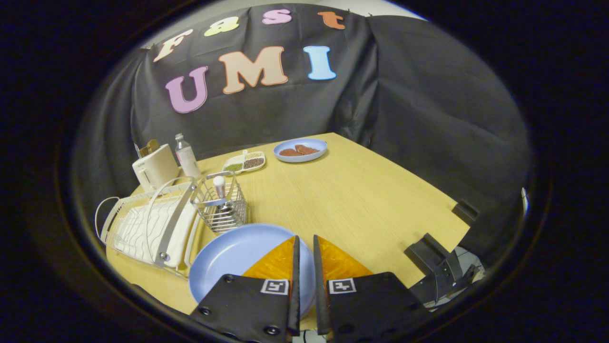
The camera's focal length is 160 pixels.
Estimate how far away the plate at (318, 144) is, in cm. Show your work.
Real size ≈ 19.3 cm
Opposite edges: (274, 154), (326, 146)
Apparent size = √((326 - 274)² + (154 - 146)²) = 53 px
Distance from the camera = focal length · real size / apparent size = 160 · 19.3 / 53 = 58.3 cm
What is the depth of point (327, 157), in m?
0.52
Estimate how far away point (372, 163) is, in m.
0.46
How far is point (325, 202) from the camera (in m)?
0.33
